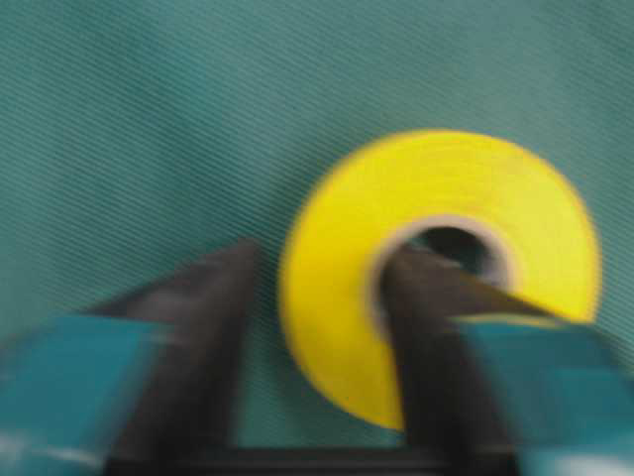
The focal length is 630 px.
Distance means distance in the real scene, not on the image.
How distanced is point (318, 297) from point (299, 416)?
0.164ft

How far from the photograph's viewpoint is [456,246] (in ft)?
0.501

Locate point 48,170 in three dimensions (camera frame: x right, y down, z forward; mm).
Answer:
(-66, -16, 158)

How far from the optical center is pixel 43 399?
89 millimetres

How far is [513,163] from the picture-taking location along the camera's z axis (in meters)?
0.133

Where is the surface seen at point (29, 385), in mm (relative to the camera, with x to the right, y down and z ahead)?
(-40, 22, 89)

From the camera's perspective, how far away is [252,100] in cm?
15.6

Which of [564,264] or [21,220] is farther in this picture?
[21,220]

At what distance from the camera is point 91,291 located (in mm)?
119

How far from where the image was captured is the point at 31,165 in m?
0.158

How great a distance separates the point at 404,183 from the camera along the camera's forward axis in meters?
0.135

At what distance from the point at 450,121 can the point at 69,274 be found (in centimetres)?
10.5

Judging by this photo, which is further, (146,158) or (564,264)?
(146,158)

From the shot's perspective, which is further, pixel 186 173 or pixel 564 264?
pixel 186 173

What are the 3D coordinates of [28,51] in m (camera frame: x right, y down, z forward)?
(-0.068, -0.044, 0.152)

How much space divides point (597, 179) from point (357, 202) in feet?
0.229

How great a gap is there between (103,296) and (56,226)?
54 mm

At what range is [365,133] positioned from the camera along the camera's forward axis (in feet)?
0.520

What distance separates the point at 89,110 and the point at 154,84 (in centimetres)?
1.7

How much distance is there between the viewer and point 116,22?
0.495 ft
